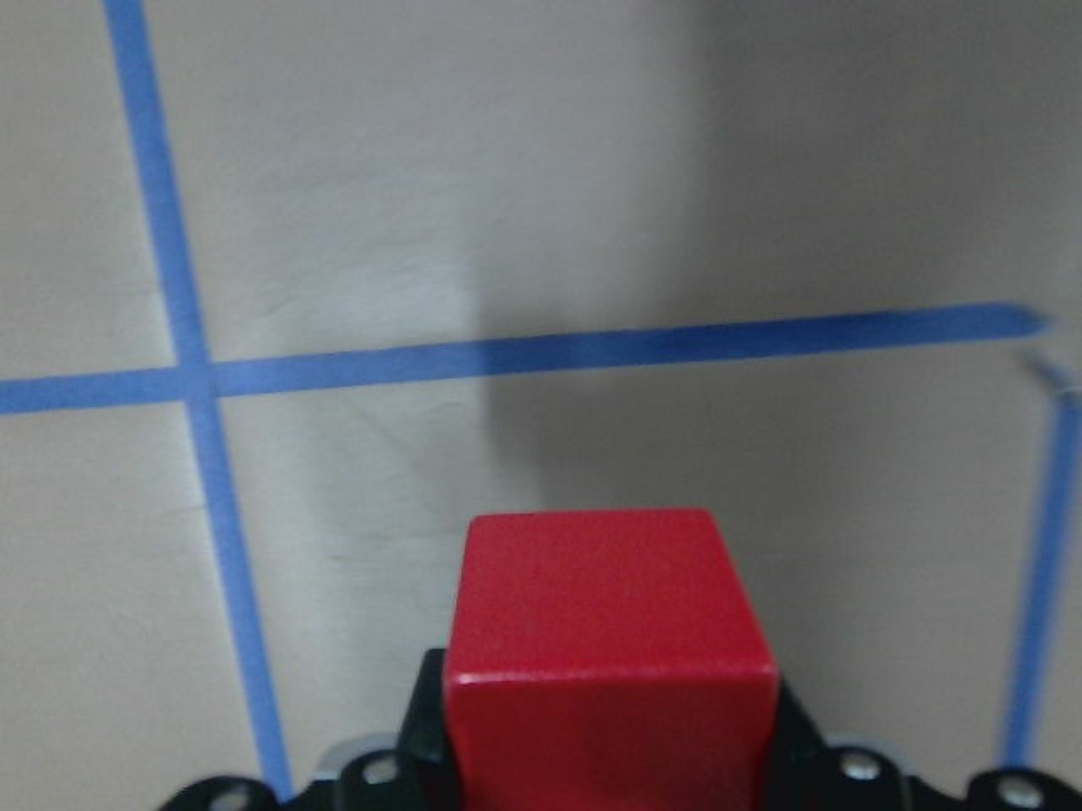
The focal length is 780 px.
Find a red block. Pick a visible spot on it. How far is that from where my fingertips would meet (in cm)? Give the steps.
Where the fingertips would meet: at (606, 689), depth ≈ 16.0 cm
Red block: at (611, 671), depth ≈ 11.5 cm
Forward = object depth - fingertip depth = 11.5 - 16.0 = -4.5 cm
Right of the fingertips ≈ -0.3 cm
Down from the fingertips ≈ -1.9 cm
Straight-line distance = √(forward² + right² + down²) = √((-4.5)² + (-0.3)² + (-1.9)²) = 4.9 cm
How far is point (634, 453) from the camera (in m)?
0.22
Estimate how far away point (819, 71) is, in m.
0.19
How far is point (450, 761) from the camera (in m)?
0.12
